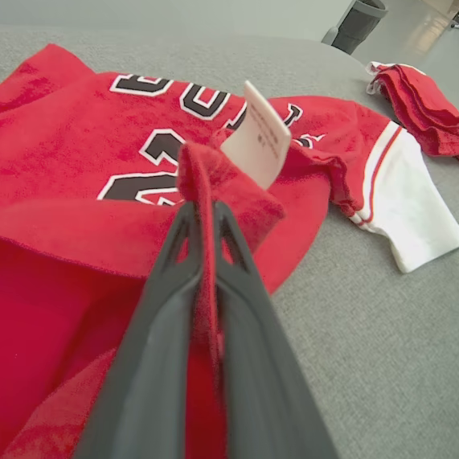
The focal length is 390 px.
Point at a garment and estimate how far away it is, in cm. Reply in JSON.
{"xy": [455, 137], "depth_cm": 41.5}
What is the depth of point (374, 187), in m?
0.308
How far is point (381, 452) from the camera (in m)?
0.187
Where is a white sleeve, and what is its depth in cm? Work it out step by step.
Pixel: (408, 218)
Endpoints: (378, 167), (429, 260)
Size in the image = √((429 - 378)² + (260 - 167)²) = 106 px
Actual size ≈ 8.2 cm
Depth = focal length · actual size / size in the image = 390 · 8.2 / 106 = 30.2 cm
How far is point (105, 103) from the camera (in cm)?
22.2
